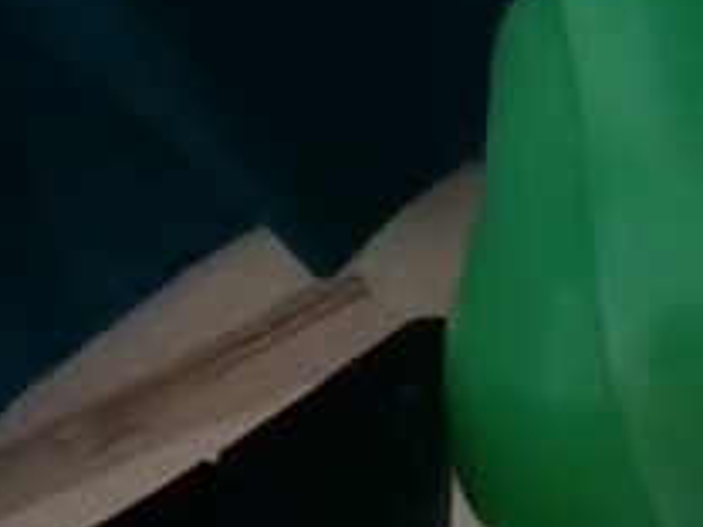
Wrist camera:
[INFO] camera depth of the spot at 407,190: 12.0 centimeters
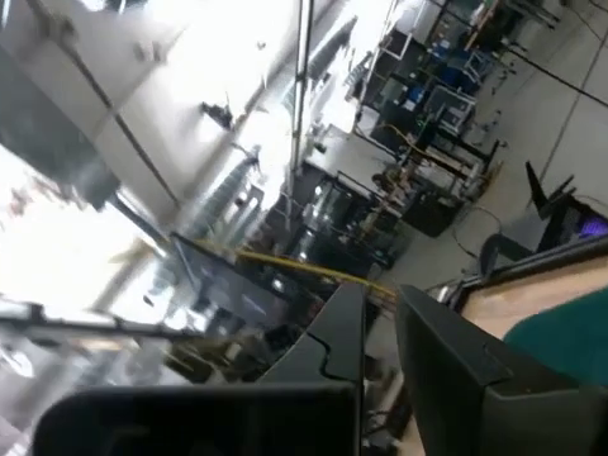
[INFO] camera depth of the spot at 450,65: 433.6 centimeters
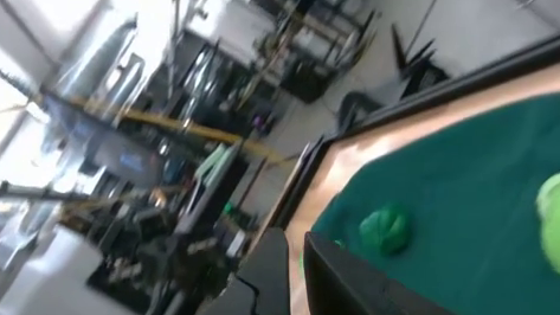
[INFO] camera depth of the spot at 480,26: 263.9 centimeters
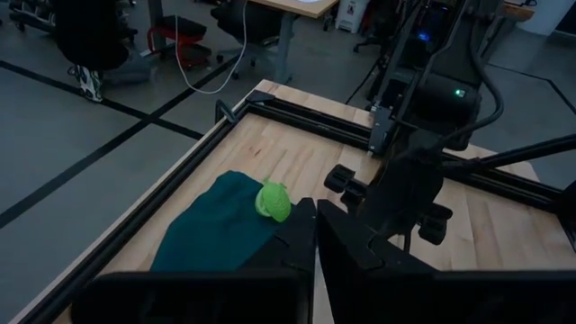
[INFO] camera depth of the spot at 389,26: 375.2 centimeters
